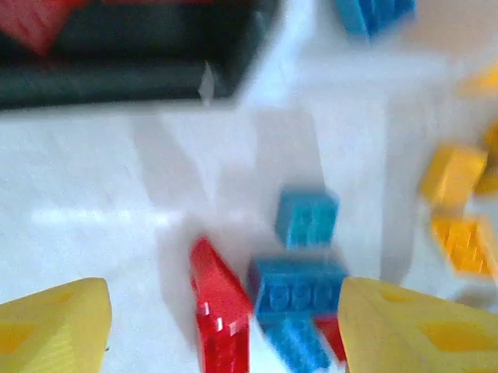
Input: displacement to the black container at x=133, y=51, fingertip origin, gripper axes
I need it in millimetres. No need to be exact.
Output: Left: 43 millimetres, up: 32 millimetres and forward: 124 millimetres
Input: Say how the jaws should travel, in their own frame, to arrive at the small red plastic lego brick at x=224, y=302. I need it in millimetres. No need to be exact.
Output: Right: 1 millimetre, down: 105 millimetres and forward: 95 millimetres
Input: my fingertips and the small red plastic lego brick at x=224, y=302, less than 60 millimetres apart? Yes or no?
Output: No
